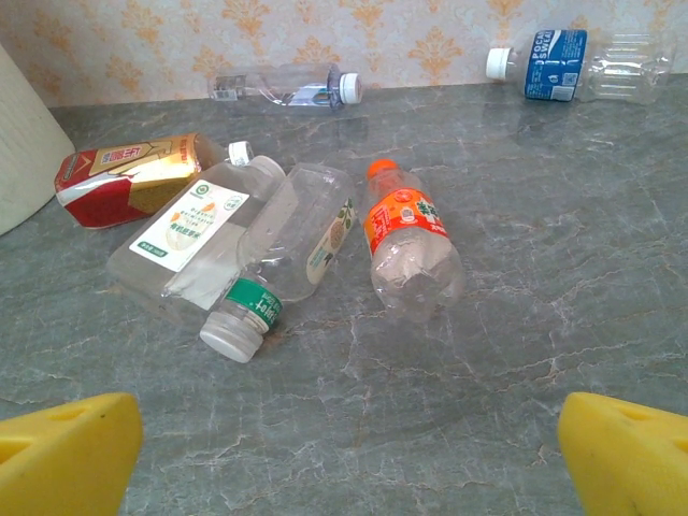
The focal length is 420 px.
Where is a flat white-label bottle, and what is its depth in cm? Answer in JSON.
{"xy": [188, 242], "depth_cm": 32.5}
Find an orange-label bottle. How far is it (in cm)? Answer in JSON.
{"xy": [409, 230], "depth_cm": 28.7}
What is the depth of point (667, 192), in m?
0.342
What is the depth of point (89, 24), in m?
0.534
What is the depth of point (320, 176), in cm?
33.8
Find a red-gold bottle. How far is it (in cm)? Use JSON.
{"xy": [130, 177], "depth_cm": 38.4}
